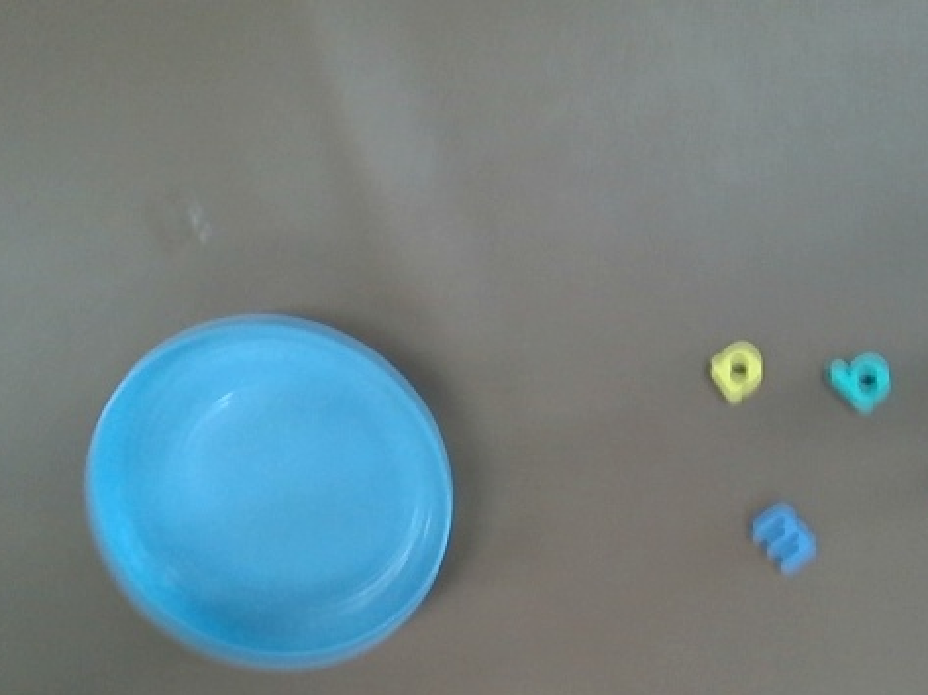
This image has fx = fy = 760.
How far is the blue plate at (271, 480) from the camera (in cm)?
41.0
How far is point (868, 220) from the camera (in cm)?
39.9
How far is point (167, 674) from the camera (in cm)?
46.7
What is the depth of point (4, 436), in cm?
42.4
